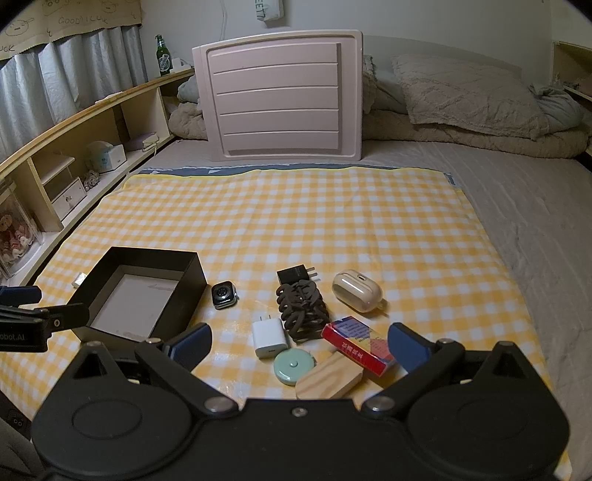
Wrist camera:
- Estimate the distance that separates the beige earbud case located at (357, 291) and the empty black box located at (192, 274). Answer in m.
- It's about 0.245m.
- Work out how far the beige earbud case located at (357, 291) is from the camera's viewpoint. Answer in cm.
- About 36.8cm from the camera.
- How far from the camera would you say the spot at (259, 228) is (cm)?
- Close to 55.3cm.
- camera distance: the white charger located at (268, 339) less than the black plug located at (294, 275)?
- Yes
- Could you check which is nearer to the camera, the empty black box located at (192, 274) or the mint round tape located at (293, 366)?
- The mint round tape.
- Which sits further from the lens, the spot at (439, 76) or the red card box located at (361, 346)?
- The more distant is the spot at (439, 76).
